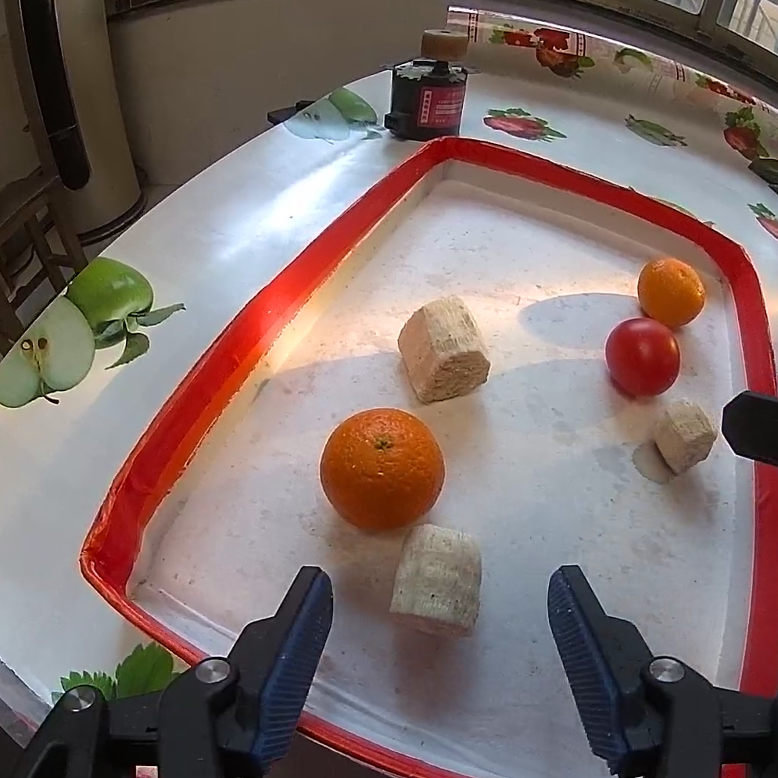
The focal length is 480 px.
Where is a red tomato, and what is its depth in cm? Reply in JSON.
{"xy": [643, 353], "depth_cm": 17.4}
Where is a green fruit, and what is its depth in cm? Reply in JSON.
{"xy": [109, 290], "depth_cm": 18.1}
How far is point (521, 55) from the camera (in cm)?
44.8
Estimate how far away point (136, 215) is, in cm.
148.2
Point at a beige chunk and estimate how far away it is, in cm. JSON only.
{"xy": [439, 342], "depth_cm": 16.1}
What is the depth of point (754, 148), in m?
0.448
